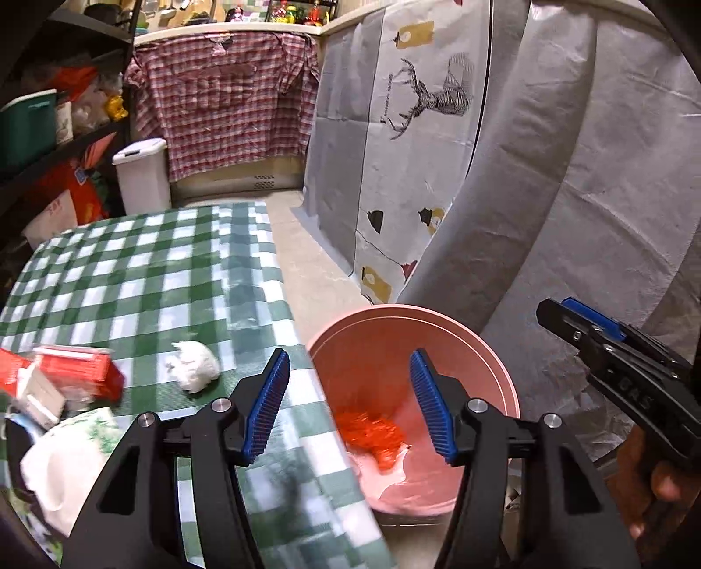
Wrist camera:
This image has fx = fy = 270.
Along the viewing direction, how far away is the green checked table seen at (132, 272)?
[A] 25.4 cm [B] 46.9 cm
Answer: A
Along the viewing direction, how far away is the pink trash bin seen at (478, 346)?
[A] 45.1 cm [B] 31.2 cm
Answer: B
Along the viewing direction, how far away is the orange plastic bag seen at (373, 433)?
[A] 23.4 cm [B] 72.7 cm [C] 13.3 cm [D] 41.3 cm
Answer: D
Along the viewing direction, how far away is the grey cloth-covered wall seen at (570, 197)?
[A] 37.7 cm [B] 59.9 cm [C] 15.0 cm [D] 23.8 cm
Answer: D
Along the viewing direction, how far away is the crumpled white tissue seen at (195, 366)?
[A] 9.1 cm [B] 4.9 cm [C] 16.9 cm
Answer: C
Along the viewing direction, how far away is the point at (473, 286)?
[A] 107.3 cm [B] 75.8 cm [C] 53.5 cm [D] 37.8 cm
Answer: D
